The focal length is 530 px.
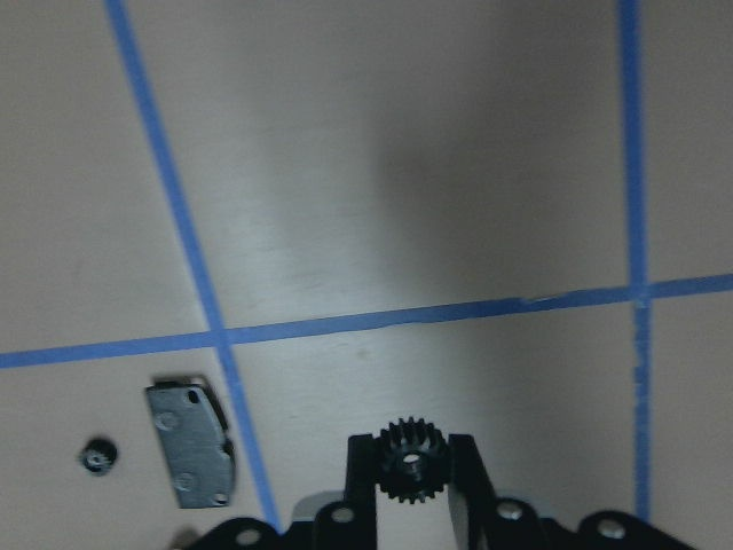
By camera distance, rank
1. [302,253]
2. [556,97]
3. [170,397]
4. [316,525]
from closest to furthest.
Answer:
[316,525] → [556,97] → [302,253] → [170,397]

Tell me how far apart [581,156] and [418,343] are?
0.133 metres

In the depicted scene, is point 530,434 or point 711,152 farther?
point 530,434

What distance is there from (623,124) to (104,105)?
263mm

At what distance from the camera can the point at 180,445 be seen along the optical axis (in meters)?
0.328

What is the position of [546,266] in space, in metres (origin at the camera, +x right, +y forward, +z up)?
(0.097, 0.291, 0.006)

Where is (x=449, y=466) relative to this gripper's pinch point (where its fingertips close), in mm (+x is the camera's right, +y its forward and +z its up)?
(11, -7, 3)

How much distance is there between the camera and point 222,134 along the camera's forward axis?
27.5cm

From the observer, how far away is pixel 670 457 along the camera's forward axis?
0.329 meters

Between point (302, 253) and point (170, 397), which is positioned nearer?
point (302, 253)

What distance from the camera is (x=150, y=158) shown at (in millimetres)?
281

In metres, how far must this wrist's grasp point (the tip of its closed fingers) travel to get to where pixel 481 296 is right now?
0.154

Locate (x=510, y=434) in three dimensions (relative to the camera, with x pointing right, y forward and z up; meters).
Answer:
(0.087, 0.328, -0.097)

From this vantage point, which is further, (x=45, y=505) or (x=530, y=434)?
(x=45, y=505)

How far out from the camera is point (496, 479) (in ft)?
1.114

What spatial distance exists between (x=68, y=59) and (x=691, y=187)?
0.324 metres

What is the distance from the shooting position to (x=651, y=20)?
0.249 meters

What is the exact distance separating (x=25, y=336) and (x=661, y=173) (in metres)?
0.370

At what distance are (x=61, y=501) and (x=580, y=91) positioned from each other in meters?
0.409

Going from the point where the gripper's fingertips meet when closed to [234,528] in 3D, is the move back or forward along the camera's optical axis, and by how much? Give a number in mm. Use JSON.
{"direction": "back", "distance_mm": 55}

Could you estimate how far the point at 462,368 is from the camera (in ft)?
1.030

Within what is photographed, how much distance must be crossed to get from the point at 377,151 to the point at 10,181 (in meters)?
0.200

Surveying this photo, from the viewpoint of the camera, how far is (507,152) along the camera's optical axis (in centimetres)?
27.2

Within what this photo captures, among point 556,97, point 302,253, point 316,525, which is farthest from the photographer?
point 302,253

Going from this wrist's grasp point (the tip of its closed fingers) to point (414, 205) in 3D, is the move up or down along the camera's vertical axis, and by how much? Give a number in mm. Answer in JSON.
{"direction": "up", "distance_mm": 96}

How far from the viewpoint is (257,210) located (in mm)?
288

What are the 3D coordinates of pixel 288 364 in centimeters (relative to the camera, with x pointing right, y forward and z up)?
(-4.9, 31.8, -5.3)
